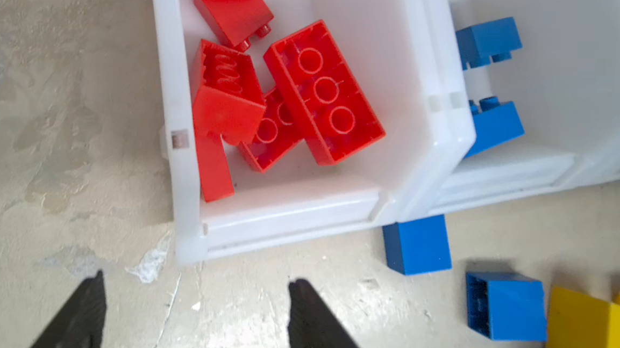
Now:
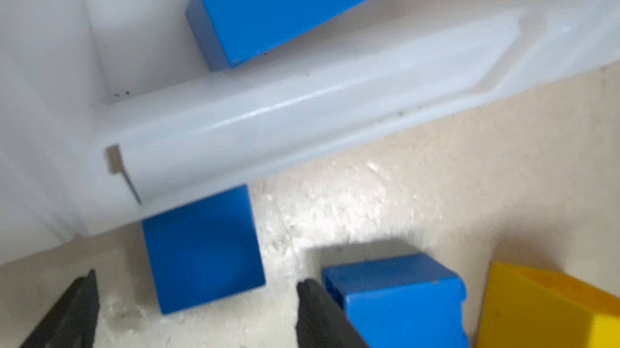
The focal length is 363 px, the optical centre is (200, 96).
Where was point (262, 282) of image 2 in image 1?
[450, 267]
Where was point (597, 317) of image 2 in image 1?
[611, 303]
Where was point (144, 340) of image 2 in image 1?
[379, 296]
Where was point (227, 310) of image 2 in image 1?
[419, 287]
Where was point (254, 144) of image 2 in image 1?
[475, 191]
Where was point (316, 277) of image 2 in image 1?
[464, 276]
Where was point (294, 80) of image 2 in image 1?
[495, 168]
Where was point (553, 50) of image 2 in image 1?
[586, 171]
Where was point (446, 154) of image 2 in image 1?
[526, 220]
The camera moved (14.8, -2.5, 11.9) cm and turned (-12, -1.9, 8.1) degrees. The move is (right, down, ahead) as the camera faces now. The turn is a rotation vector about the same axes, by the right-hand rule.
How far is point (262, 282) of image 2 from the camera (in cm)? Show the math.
Match in image 1: (450, 267)
Lens distortion: small, but non-square pixels can throw off triangulation
Estimated depth: about 10.7 cm
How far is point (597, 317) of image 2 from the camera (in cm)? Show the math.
Match in image 1: (611, 303)
Lens distortion: small, but non-square pixels can throw off triangulation
Estimated depth: about 10.0 cm
